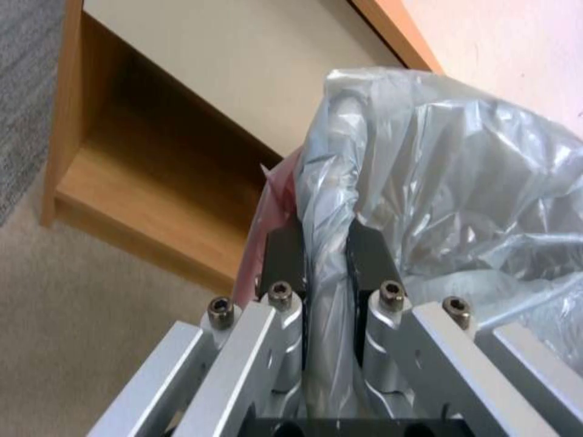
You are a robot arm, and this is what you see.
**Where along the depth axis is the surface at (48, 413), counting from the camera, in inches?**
13.3 inches

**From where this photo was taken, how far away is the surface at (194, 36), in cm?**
28.7 centimetres

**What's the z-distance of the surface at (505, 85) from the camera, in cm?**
70.2 centimetres

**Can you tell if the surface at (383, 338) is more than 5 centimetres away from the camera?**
yes

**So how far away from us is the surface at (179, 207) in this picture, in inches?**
19.7 inches

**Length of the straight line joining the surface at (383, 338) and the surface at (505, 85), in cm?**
82.5 centimetres

